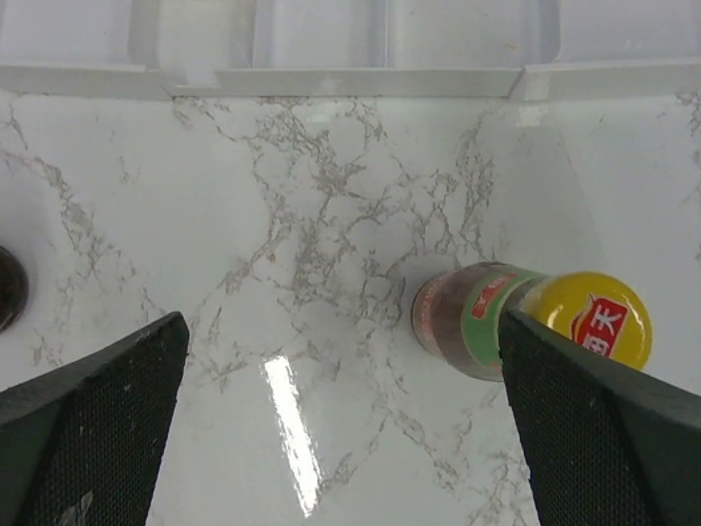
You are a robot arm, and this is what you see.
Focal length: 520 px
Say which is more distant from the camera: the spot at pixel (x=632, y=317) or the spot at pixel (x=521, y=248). spot at pixel (x=521, y=248)
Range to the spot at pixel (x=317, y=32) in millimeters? 348
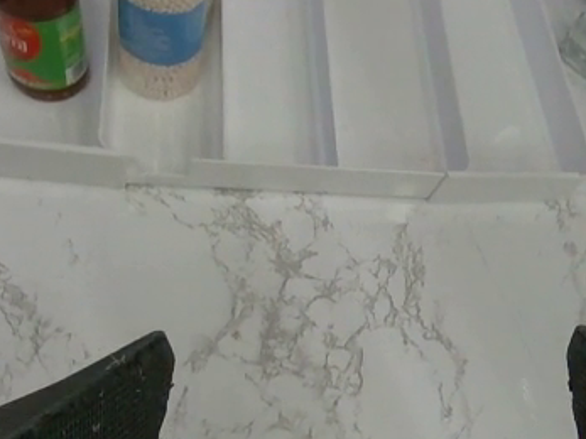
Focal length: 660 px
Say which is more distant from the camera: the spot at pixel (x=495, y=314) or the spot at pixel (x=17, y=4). spot at pixel (x=495, y=314)
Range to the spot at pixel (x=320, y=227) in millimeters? 490
